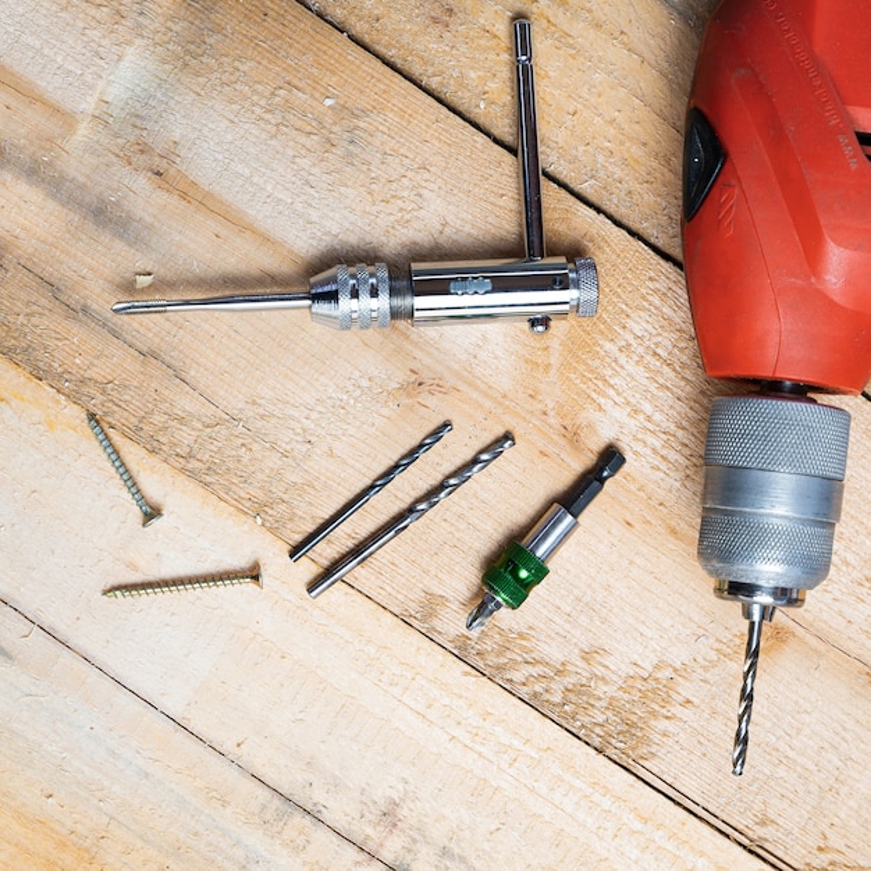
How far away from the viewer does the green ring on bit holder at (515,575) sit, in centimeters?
42.9
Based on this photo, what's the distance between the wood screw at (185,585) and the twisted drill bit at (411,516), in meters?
0.072
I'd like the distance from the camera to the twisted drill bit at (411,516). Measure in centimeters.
44.0
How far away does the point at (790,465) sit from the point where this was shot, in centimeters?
39.7
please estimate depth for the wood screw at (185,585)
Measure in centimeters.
43.9
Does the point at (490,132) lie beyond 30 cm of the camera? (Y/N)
Y
